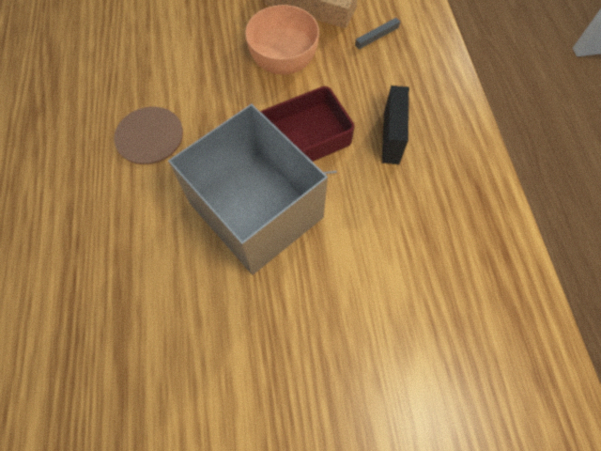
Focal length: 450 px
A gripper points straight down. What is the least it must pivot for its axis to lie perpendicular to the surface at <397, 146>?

around 90°

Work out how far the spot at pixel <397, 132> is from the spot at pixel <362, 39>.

around 8 inches

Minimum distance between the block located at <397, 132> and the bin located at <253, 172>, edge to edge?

around 4 inches

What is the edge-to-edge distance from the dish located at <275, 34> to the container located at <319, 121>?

around 2 inches

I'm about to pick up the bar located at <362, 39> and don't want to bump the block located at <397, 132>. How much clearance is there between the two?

around 5 inches

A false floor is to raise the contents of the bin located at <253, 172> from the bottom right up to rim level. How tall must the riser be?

around 4 inches

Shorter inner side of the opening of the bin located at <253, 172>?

around 4 inches

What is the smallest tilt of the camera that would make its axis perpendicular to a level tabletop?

around 24°

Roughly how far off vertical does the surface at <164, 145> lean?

around 90°

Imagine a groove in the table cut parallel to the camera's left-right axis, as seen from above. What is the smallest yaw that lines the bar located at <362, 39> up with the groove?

around 35°

